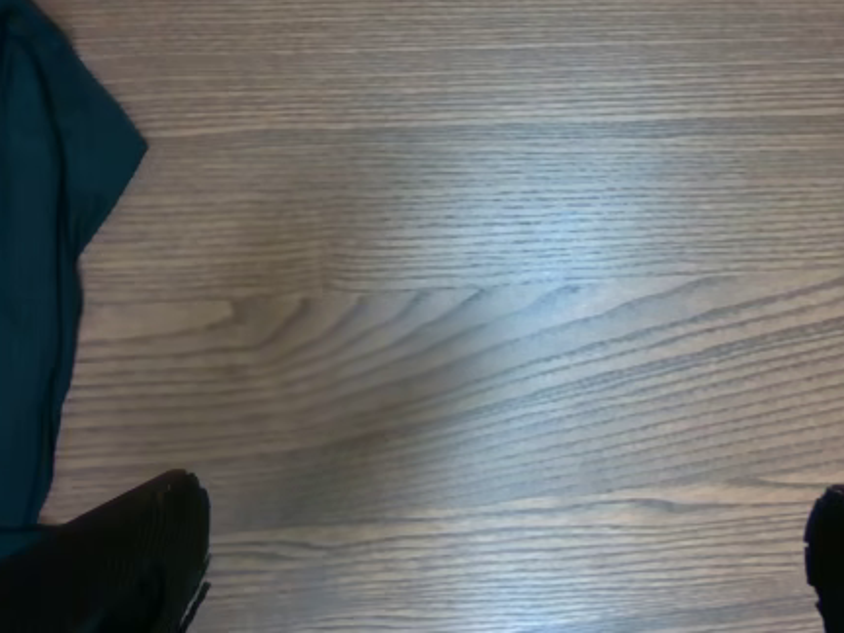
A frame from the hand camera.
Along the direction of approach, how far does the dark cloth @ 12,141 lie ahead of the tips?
22 centimeters
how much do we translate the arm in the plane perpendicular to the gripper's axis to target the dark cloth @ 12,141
left by 24 centimeters and up by 0 centimeters
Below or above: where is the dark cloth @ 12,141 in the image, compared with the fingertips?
above
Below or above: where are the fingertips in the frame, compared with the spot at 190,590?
above
